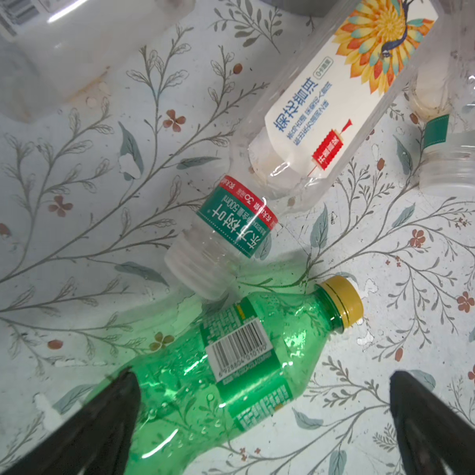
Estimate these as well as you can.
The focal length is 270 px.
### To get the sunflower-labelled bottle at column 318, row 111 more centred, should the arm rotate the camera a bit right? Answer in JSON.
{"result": "yes"}

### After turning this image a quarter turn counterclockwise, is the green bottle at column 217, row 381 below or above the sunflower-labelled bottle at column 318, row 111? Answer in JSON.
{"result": "below"}

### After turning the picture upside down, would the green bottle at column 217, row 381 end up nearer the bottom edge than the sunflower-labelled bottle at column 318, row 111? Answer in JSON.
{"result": "no"}

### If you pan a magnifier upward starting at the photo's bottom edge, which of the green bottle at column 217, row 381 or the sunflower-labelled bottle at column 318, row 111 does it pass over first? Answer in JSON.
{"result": "the green bottle"}

